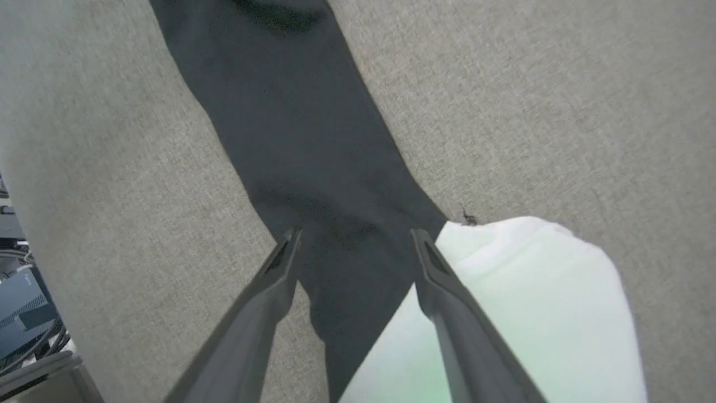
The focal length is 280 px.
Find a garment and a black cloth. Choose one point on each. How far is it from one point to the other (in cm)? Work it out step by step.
Garment: at (538, 276), depth ≈ 11.5 cm
Black cloth: at (262, 55), depth ≈ 12.7 cm
Gap across the image ≈ 15.6 cm
Depth gap = 12.7 − 11.5 = 1.2 cm
Straight-line distance = √(gap across the image² + depth gap²) = √(15.6² + 1.2²) = 15.6 cm
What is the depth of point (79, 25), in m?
0.13
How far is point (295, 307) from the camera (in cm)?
12.1
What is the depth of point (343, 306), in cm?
11.9
